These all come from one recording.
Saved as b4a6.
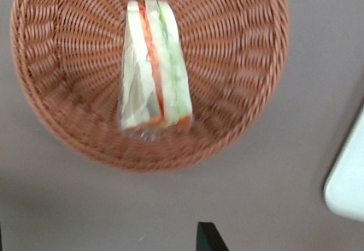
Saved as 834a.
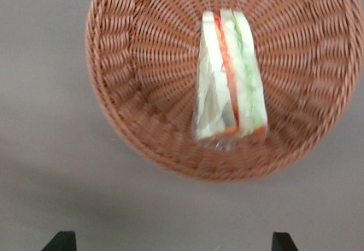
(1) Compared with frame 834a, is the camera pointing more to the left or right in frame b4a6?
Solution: right
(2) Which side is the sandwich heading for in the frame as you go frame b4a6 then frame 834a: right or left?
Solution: right
